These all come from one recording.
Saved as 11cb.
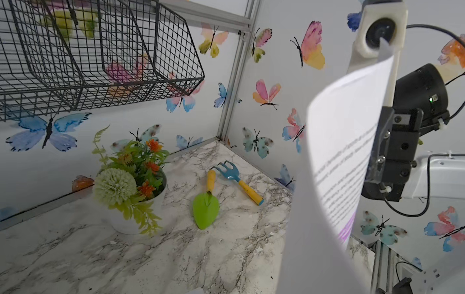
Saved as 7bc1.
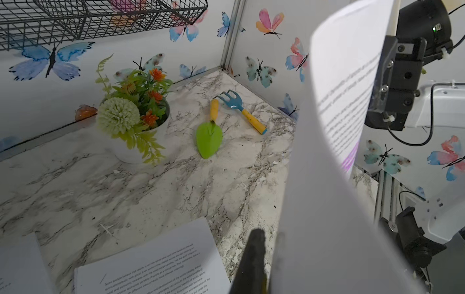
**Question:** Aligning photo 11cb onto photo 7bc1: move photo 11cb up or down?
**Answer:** up

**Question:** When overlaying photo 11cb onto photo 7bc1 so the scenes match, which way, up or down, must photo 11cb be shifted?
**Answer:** up

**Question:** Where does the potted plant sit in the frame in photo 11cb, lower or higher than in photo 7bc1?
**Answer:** lower

